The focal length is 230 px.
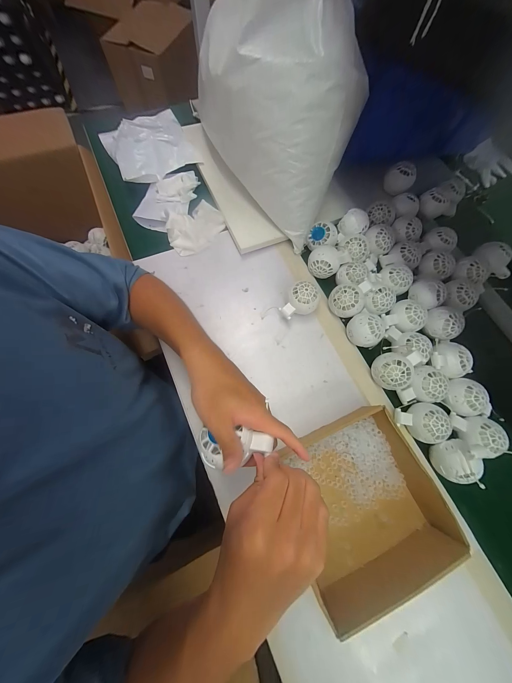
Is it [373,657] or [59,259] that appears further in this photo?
[373,657]

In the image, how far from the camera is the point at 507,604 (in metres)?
0.321

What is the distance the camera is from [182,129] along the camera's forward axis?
21.74 inches

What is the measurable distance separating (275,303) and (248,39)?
0.362 m

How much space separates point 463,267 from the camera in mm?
455

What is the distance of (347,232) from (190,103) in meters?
0.581

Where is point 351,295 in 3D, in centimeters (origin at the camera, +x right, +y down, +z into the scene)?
(17.1, -8.3, 41.1)

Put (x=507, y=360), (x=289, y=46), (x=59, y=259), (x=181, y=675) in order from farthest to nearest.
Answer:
1. (x=507, y=360)
2. (x=289, y=46)
3. (x=59, y=259)
4. (x=181, y=675)

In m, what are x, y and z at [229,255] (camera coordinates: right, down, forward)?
(-0.058, -0.186, 0.496)

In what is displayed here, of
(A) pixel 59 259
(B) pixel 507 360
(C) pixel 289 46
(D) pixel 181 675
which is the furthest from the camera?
(B) pixel 507 360

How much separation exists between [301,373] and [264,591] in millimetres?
296

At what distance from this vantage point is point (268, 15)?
29.5 centimetres

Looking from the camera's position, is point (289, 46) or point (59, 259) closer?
point (59, 259)

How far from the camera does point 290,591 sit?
18.1cm

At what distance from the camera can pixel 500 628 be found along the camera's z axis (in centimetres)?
31.5

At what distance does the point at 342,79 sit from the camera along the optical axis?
0.323 metres

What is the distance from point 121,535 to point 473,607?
48.9cm

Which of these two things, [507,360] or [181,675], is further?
[507,360]

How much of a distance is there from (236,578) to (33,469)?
0.612 ft

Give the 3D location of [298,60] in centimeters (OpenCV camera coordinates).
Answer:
(5.6, -37.2, 30.4)

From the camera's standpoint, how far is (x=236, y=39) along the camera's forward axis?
30.6cm

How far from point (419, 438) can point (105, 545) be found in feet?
1.454

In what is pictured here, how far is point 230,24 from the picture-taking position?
0.995ft
